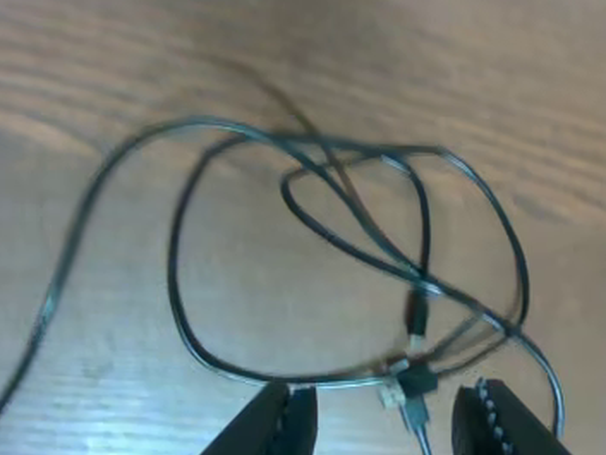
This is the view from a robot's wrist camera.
### how far is it the surface at <404, 139> to the small connector plug near <418, 306>
A. 0.217m
B. 0.100m
C. 0.046m
B.

### So is the small connector plug near <418, 306> further from the camera than 0.8m, would you say?
A. No
B. Yes
A.

### Can you tell how far the surface at <309, 285> is from the camera?
A. 0.588m
B. 1.079m
C. 0.174m
D. 0.320m
D.

### I want to know how far the surface at <589, 279> is from the camera.
A. 0.346m
B. 0.230m
A.

### Any idea how far the surface at <280, 272> is from the surface at <421, 450>?
A. 0.080m
B. 0.028m
C. 0.135m
D. 0.047m
C.

### How far are the surface at <309, 285> and the surface at <589, 279> from each other?
A. 0.186m
B. 0.085m
A.

### What's the depth to the surface at <572, 327>?
A. 0.511m
B. 0.343m
B.

### Give the 3D distance separating the surface at <572, 327> and the surface at <96, 103>.
A. 0.142m
B. 0.312m
B.

